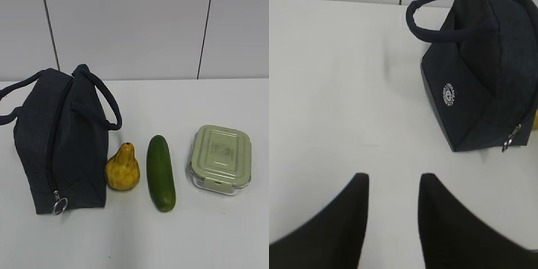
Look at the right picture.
Question: Find which of point (353, 51) and the lunch bag at pixel (486, 84) lies farther from the camera.
Answer: Point (353, 51)

Question: Who is nearer to the camera, point (456, 211) or point (371, 123)?
Answer: Point (456, 211)

Question: What's the z-distance of point (508, 189) from the camera? Report lengths in mm.
Answer: 391 mm

